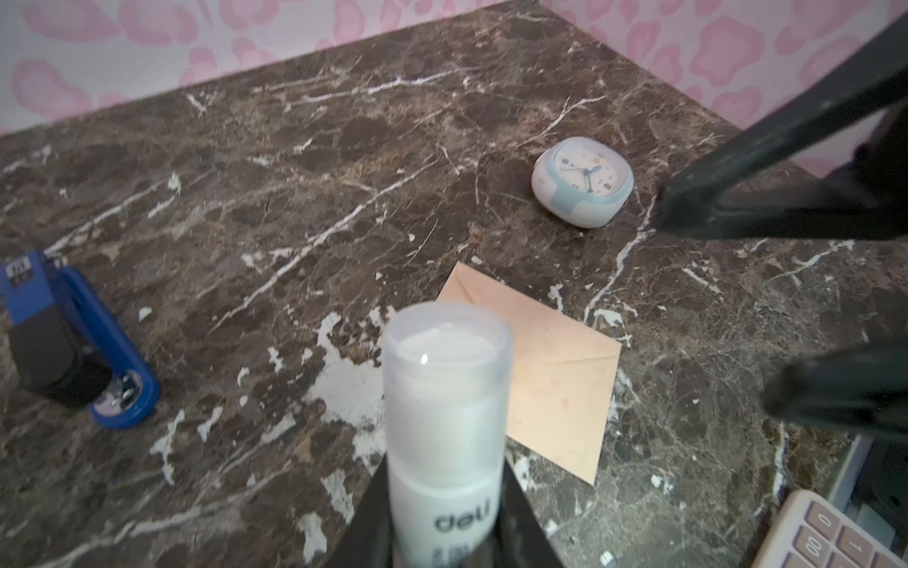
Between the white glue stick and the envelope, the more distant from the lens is the envelope.
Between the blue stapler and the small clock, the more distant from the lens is the small clock.
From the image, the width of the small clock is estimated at 9.5 centimetres.
